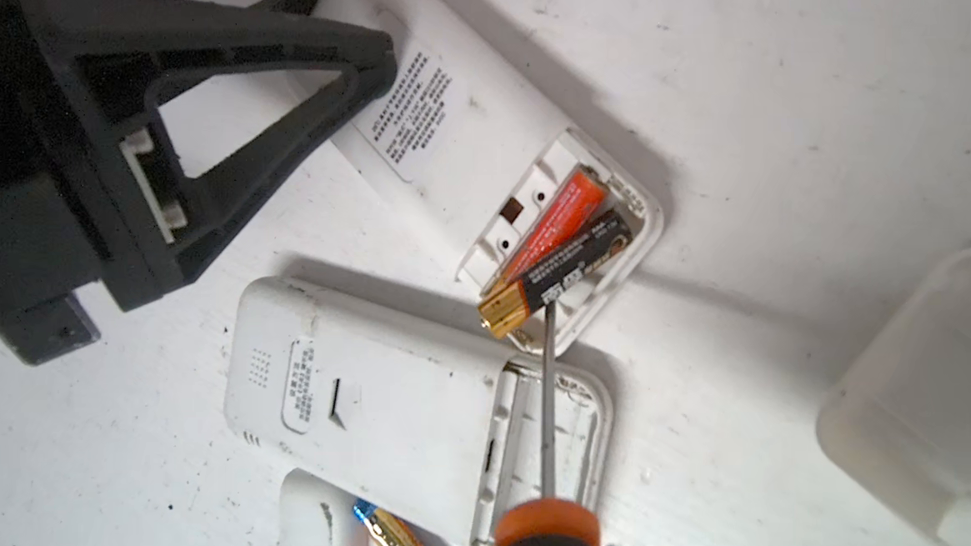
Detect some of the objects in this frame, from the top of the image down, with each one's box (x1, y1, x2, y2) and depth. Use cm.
1. orange battery: [484, 166, 608, 294]; 14.4 cm
2. black and gold battery: [478, 210, 632, 338]; 14.9 cm

